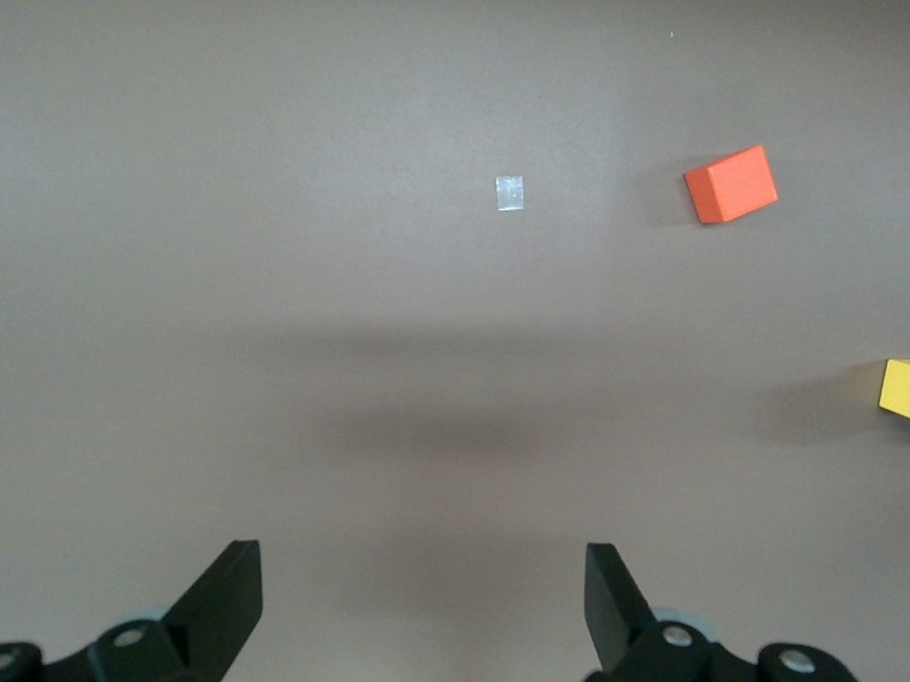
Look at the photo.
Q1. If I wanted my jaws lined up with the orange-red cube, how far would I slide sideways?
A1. right: 0.244 m

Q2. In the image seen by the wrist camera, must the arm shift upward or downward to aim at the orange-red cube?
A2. up

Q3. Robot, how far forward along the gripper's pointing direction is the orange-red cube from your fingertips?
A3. approx. 0.319 m

